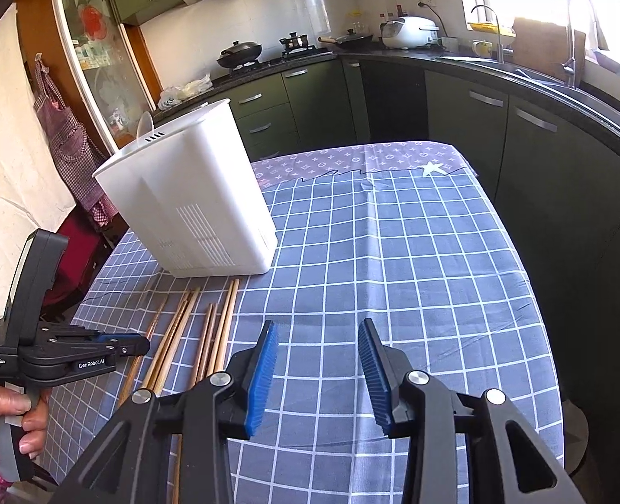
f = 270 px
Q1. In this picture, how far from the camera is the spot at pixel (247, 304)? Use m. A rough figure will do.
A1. 0.24 meters

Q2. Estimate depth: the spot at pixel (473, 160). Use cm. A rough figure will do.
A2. 74 centimeters

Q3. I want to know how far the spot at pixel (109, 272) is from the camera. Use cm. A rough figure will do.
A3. 35 centimeters

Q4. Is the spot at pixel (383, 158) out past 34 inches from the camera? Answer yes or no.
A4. No

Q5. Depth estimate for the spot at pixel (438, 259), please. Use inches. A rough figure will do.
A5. 9 inches

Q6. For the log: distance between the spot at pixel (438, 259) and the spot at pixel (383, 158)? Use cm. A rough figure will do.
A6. 21 centimeters

